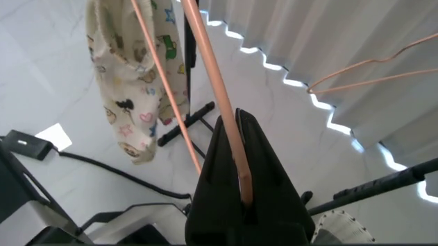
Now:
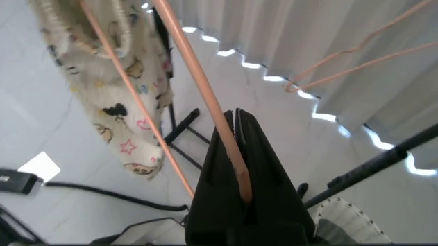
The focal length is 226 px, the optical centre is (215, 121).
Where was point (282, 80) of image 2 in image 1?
[301, 85]
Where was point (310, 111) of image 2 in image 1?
[325, 121]
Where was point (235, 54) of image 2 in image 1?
[258, 53]
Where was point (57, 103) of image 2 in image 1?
[79, 78]
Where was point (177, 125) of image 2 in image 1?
[191, 115]
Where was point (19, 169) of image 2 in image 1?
[36, 135]
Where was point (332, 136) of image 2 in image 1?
[345, 149]
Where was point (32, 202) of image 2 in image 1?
[45, 168]
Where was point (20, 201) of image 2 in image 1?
[35, 165]
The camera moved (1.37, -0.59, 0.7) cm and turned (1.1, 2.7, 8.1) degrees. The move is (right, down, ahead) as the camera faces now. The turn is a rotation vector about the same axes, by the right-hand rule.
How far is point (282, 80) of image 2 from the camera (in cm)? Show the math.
Match in image 1: (301, 85)
Lens distortion: small
Without the rotation = (301, 85) rotated by (-1.1, -2.7, -8.1) degrees = (283, 79)
Parallax in x = 283 − 282 = 1 px, too small to triangulate
Depth ≈ 144.3 cm
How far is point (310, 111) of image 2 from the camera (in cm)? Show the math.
Match in image 1: (325, 121)
Lens distortion: small
Without the rotation = (325, 121) rotated by (-1.1, -2.7, -8.1) degrees = (311, 111)
Parallax in x = 311 − 310 = 1 px, too small to triangulate
Depth ≈ 134.6 cm
